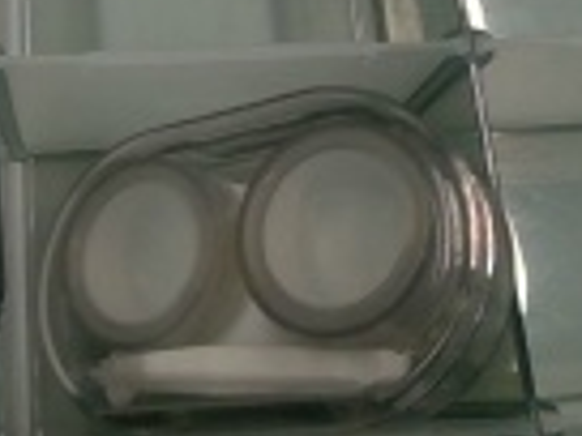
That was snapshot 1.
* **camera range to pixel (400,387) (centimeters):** 9.8
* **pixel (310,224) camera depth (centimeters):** 10.2
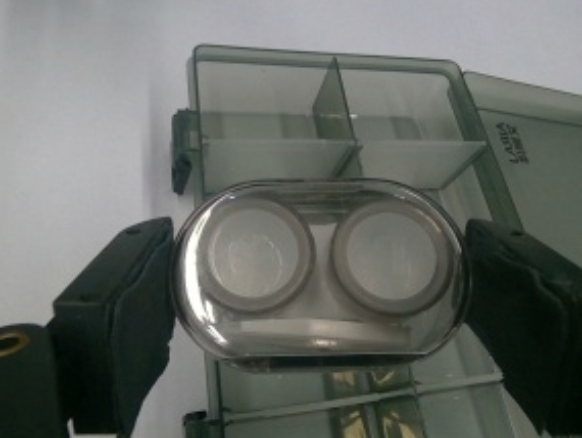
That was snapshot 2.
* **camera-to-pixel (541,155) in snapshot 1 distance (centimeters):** 16.6
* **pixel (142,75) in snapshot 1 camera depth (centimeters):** 10.4
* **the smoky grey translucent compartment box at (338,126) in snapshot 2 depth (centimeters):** 20.0
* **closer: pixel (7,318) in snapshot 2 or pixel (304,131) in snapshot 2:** pixel (7,318) in snapshot 2
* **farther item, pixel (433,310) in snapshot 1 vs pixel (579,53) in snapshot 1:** pixel (579,53) in snapshot 1
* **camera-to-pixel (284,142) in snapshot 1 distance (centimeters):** 10.5
